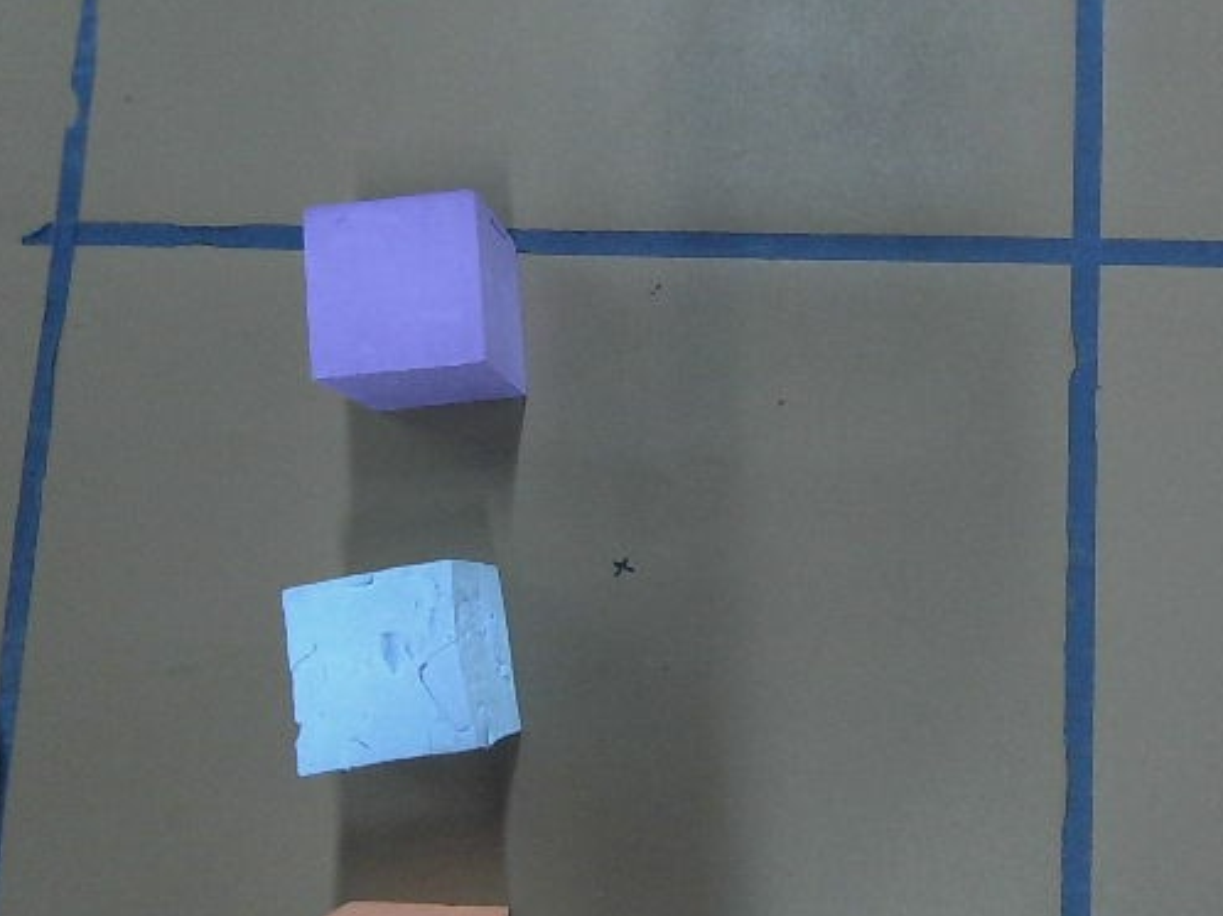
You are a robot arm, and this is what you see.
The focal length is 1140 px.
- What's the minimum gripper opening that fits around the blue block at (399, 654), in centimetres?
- I'd say 7.6 cm.
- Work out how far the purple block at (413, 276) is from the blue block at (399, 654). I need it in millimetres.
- Approximately 125 mm.
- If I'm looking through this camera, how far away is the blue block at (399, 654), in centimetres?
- Estimated at 36.7 cm.
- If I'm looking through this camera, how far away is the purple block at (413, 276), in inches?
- Approximately 14.9 in.
